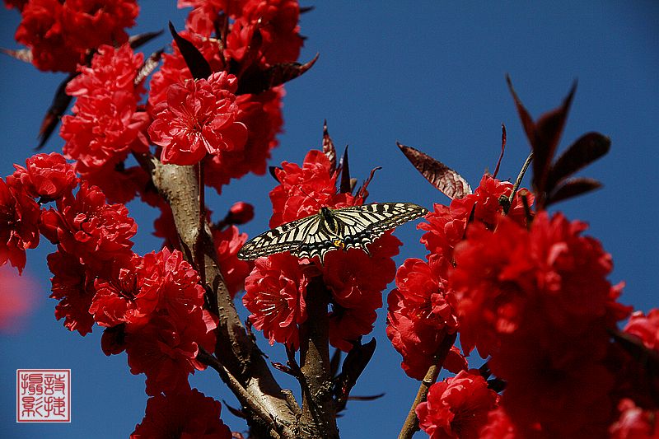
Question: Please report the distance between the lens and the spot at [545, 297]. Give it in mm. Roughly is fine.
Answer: 371

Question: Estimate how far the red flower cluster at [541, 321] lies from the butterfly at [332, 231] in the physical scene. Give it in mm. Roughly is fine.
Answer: 144

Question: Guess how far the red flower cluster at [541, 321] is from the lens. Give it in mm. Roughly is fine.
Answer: 376

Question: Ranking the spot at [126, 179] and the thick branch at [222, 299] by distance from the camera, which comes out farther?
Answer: spot at [126, 179]

